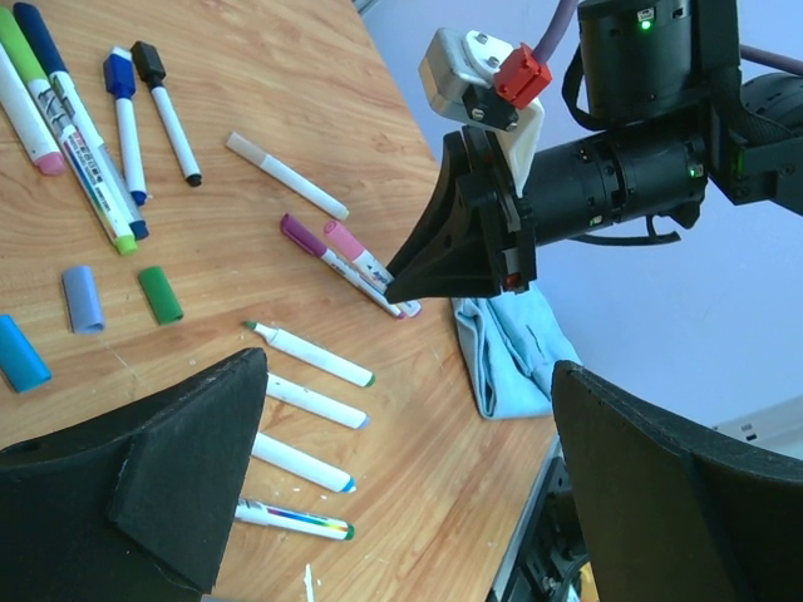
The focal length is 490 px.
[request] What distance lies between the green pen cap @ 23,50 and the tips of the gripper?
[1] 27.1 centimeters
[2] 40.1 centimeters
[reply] 1
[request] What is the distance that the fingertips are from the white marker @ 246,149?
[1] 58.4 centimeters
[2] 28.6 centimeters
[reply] 2
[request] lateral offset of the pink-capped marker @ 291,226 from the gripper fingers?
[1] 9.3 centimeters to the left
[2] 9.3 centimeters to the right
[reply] 1
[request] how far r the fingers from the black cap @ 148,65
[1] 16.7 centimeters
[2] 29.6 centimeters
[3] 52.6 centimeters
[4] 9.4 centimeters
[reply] 2
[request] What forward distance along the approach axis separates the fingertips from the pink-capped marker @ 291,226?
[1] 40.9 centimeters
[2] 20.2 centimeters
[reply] 2
